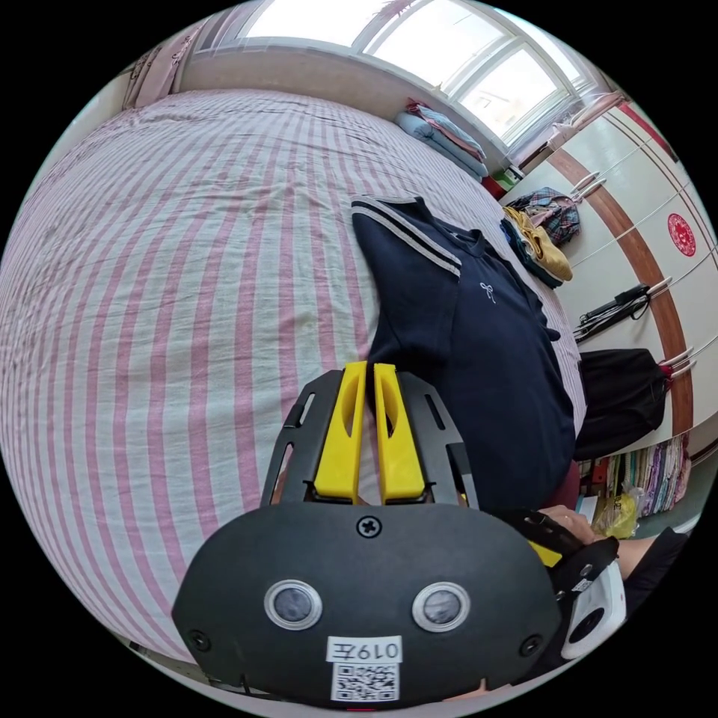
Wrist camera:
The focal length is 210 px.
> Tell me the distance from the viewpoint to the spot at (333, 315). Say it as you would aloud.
Twenty-six centimetres
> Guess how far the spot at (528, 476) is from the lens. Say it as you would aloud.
Thirty-three centimetres
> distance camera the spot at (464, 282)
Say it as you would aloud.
Forty-one centimetres
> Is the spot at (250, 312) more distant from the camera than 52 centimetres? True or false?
False
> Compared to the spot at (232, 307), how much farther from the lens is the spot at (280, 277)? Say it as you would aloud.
Four centimetres
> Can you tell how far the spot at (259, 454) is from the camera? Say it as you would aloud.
Eighteen centimetres
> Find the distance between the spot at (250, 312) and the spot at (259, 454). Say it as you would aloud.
Fifteen centimetres
